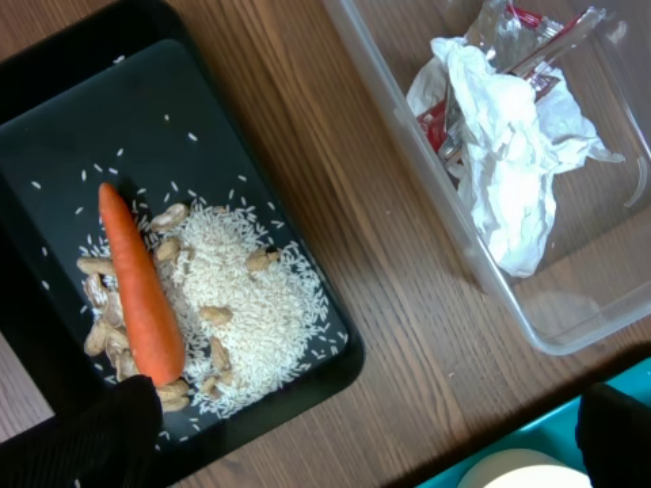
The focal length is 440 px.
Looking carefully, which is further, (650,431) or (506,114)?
(506,114)

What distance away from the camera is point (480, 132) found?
231mm

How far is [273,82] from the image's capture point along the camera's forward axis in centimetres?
30.6

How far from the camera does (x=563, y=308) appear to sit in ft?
1.017

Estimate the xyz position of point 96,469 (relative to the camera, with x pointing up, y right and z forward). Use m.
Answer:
(-0.039, -0.039, 0.080)

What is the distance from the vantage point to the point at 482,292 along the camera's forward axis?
1.024 ft

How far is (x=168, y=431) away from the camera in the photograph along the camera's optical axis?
32.2 centimetres

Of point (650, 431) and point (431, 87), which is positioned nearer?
point (650, 431)

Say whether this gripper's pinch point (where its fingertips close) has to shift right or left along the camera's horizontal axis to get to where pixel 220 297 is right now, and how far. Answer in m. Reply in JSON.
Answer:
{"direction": "left", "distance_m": 0.079}

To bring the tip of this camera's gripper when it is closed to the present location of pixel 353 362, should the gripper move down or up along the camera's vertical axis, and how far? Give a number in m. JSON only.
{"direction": "down", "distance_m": 0.050}

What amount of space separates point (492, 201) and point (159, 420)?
22.3 cm

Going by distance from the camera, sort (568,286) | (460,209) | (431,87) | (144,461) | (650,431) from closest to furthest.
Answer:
1. (650,431)
2. (144,461)
3. (460,209)
4. (431,87)
5. (568,286)

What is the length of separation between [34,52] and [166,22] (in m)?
0.077

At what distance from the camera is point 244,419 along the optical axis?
0.312 meters

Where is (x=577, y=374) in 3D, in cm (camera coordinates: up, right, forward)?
(-9.9, 19.0, 31.3)

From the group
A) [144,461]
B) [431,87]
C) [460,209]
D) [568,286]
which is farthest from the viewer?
[568,286]

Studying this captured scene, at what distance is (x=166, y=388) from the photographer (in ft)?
1.009

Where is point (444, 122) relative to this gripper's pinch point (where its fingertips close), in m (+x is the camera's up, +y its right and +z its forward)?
(0.110, 0.065, 0.174)

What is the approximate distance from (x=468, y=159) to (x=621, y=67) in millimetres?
152

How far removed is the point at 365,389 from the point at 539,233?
16.6 cm

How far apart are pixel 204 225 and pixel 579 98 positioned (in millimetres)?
280

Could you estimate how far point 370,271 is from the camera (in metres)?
0.313

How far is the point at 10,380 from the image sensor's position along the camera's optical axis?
0.323m

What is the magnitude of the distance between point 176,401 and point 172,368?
3.1 cm

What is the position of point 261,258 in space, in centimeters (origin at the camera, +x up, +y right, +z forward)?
(-1.0, -4.3, 30.7)

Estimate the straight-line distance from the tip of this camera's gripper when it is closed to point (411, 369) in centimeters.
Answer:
23.6
